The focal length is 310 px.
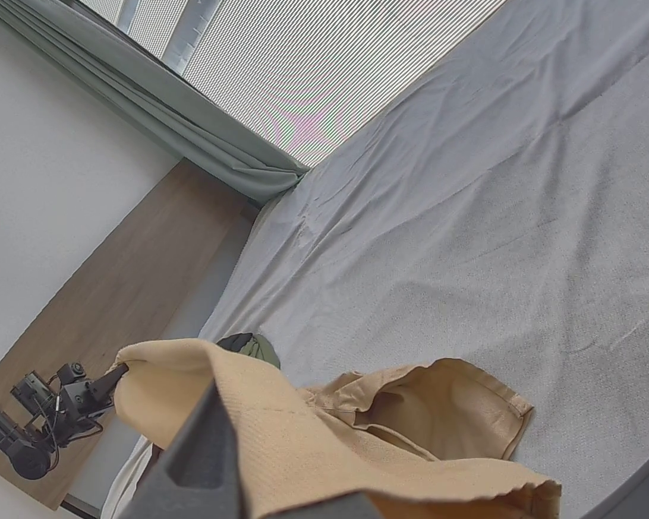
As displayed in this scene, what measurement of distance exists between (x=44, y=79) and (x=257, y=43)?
3.750 ft

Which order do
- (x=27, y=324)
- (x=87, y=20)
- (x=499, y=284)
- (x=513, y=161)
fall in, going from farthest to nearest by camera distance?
(x=87, y=20) > (x=27, y=324) > (x=513, y=161) > (x=499, y=284)

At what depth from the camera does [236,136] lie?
1.233 meters

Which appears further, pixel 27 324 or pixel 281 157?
pixel 281 157

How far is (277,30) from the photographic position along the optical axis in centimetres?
98.3

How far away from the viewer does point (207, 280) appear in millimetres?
1214

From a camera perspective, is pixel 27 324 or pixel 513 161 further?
pixel 27 324

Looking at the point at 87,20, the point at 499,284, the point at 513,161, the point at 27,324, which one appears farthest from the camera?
the point at 87,20

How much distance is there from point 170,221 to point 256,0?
97.9 cm

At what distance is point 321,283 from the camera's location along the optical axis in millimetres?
654

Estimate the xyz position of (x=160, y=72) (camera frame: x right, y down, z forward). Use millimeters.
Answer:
(-673, -791, 1021)

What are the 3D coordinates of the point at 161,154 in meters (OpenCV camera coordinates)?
(-0.786, -0.509, 1.300)

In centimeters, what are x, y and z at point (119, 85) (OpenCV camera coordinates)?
(-90.0, -77.8, 103.2)

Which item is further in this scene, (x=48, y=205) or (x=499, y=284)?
(x=48, y=205)

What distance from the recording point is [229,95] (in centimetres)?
120.0

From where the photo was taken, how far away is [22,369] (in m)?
0.637

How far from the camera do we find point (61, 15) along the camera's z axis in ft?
2.569

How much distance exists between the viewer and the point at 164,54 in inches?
42.70

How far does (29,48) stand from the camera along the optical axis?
2.939 ft

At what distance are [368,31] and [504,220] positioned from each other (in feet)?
3.150

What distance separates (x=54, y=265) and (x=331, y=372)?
1.019 metres

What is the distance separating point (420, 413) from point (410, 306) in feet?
0.552

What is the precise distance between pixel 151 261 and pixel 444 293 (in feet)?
3.441
